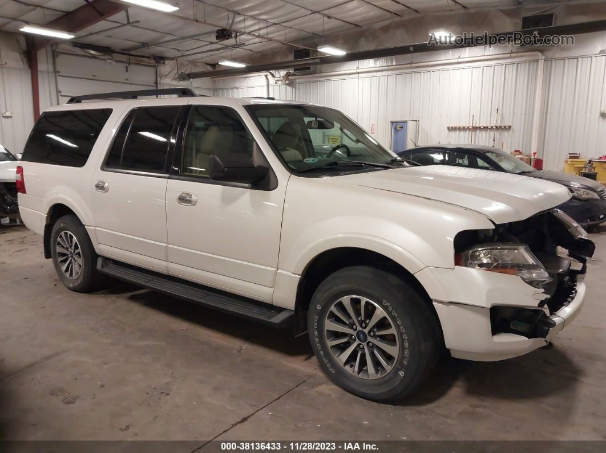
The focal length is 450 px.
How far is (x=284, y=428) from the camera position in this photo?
8.01 ft

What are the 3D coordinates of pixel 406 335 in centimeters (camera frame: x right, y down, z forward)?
(56, 59, 243)

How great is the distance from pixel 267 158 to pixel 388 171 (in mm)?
849

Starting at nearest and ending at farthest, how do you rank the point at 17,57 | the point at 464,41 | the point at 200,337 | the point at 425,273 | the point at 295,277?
the point at 425,273 < the point at 295,277 < the point at 200,337 < the point at 464,41 < the point at 17,57

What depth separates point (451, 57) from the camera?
39.8ft

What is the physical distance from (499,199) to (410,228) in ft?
1.79

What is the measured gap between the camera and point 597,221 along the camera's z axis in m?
7.15

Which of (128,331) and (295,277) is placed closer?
(295,277)

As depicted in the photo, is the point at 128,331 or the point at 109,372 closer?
the point at 109,372

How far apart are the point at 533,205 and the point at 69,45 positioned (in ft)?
50.6

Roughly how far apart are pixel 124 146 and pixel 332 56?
423 inches

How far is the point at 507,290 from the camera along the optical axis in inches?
86.6

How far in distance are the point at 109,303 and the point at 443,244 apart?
339 cm

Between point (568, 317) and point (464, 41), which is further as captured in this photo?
point (464, 41)

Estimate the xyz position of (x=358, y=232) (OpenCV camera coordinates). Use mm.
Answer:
(309, 35, 2510)

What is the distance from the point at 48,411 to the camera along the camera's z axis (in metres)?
2.62

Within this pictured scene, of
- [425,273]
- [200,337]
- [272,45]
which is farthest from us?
[272,45]

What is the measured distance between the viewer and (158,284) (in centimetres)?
366

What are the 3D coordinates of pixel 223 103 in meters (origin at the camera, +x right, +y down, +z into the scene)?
(-0.58, -0.90, 3.31)

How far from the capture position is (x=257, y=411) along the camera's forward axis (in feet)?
8.55

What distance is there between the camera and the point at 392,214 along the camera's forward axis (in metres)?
2.44

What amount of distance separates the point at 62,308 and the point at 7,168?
4.92 meters

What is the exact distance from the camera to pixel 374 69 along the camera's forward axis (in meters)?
13.7
